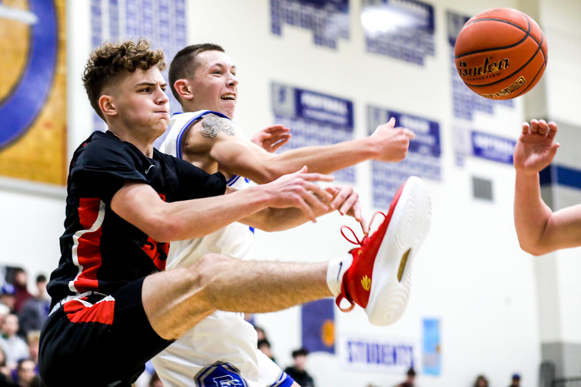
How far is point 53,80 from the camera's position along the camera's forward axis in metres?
9.91

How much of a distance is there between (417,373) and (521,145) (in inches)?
411

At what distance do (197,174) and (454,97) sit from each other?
12399 mm

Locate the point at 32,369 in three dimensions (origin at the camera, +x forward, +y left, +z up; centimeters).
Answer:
(848, 303, -207)

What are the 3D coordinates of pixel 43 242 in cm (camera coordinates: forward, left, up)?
(962, 329, -65)

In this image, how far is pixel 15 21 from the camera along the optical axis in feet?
31.7

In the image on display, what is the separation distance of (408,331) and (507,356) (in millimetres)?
2884

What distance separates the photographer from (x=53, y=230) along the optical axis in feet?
31.9

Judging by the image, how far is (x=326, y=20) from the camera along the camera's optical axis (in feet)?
44.8

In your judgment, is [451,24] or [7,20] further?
[451,24]

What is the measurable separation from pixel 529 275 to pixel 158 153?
45.2ft

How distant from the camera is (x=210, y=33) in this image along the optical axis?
11.9 meters

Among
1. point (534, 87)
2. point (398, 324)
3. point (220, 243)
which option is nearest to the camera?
point (220, 243)

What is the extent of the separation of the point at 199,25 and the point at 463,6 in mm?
6826

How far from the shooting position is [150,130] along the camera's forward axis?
3.54m

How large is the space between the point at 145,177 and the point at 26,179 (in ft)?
22.1

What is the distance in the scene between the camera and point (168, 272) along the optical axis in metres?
3.14

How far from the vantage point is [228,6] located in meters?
12.3

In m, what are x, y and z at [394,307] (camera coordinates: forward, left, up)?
(2.83, -0.41, -0.45)

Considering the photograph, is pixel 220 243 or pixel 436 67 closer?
pixel 220 243

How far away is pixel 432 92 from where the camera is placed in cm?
1509

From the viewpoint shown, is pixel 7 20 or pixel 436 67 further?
pixel 436 67

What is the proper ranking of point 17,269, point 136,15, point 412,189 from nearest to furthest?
point 412,189, point 17,269, point 136,15
